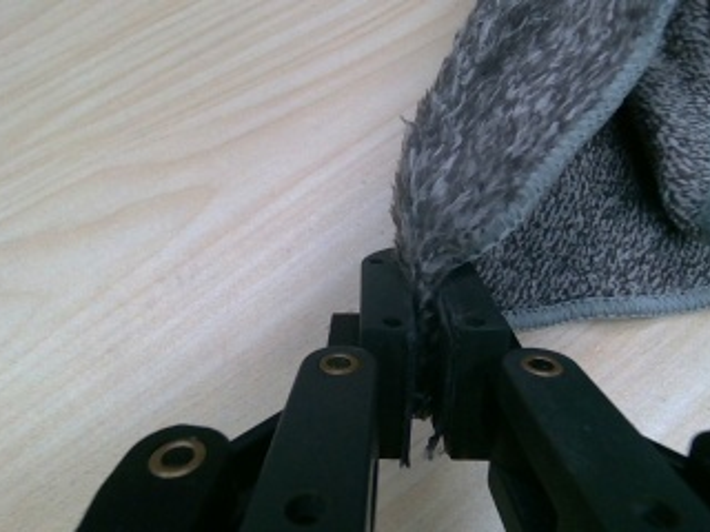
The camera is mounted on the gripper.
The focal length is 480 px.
the point at (x=9, y=408) distance to camera: 129mm
the point at (x=611, y=94) observed depth: 88mm
the point at (x=214, y=298) distance from viewpoint: 139mm
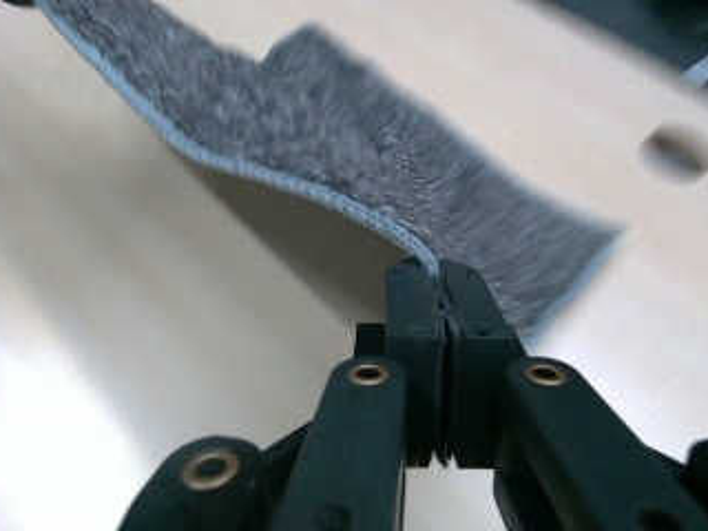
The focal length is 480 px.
the point at (x=3, y=392) distance to camera: 235mm
the point at (x=275, y=425) observed depth: 232mm
the point at (x=313, y=240) distance from viewpoint: 288mm
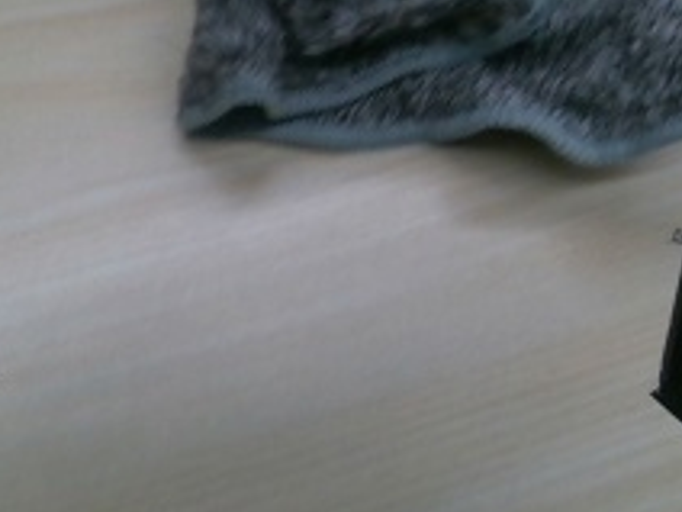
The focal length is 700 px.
the point at (x=239, y=291) distance to camera: 154mm
the point at (x=152, y=404) observed depth: 140mm
the point at (x=657, y=352) distance from viewpoint: 162mm
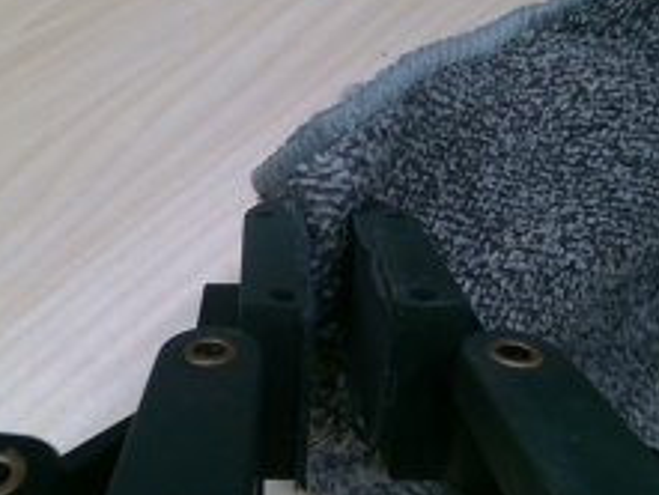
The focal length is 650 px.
the point at (x=594, y=418) distance to camera: 64mm
the point at (x=147, y=147) observed depth: 212mm
the point at (x=526, y=192) distance from viewpoint: 104mm
